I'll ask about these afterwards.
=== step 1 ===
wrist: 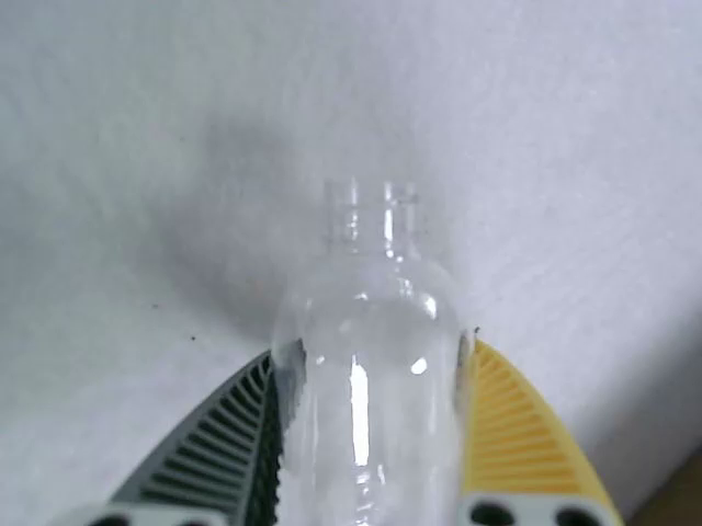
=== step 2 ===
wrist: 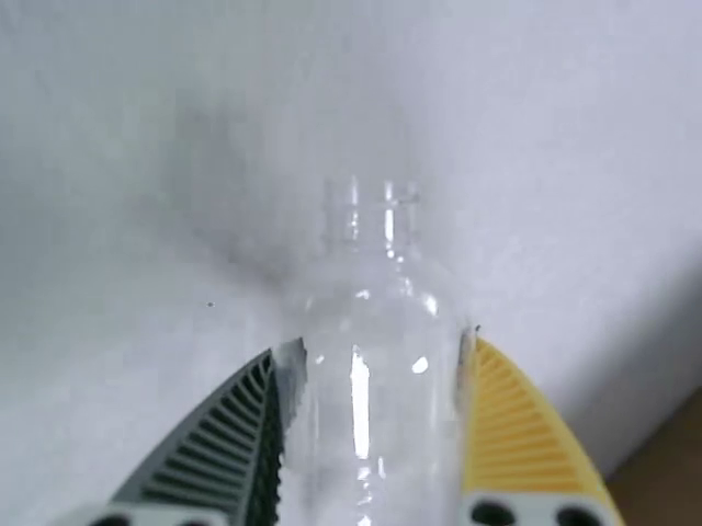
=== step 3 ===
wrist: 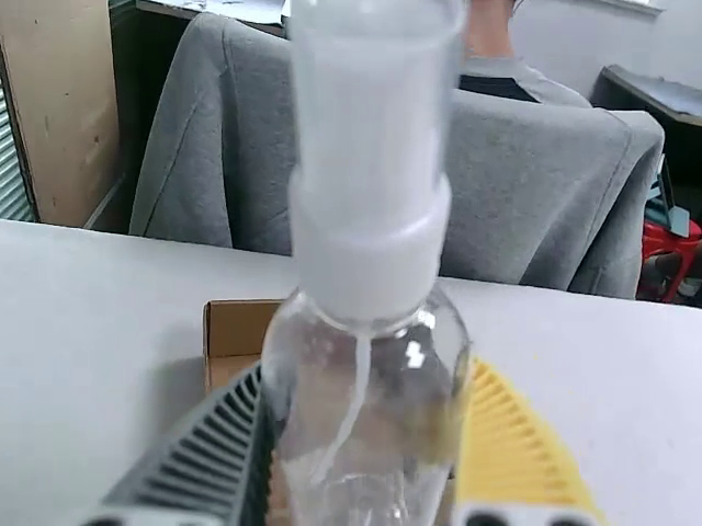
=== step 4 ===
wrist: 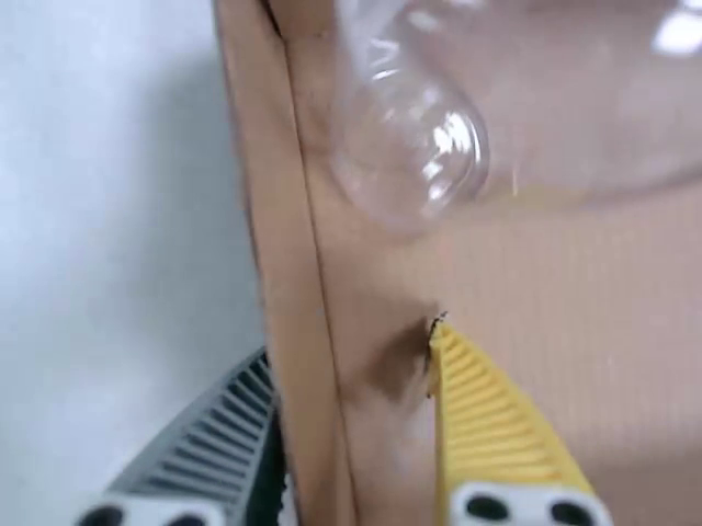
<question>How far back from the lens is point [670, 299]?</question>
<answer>14.8 centimetres</answer>
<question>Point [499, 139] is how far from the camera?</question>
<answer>14.6 centimetres</answer>
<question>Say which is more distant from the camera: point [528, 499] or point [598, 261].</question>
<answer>point [598, 261]</answer>
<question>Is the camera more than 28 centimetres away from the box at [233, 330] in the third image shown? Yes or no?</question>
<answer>yes</answer>
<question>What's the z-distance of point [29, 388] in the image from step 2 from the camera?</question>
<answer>13.4 centimetres</answer>
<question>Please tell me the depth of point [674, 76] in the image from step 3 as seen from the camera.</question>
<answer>236.3 centimetres</answer>
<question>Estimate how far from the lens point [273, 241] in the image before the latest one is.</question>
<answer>55.1 centimetres</answer>
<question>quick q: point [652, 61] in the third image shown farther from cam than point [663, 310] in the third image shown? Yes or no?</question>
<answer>yes</answer>
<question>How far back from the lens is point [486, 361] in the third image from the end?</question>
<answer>11.8 centimetres</answer>
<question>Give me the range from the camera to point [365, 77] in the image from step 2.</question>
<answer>13.3 centimetres</answer>
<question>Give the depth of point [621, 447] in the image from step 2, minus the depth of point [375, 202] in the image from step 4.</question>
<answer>2.5 centimetres</answer>
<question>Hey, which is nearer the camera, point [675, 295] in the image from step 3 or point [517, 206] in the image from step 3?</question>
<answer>point [517, 206] in the image from step 3</answer>
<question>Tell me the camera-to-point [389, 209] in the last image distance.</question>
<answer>14.6 centimetres</answer>
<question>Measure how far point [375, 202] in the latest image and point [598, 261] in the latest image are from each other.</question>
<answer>6.9 centimetres</answer>
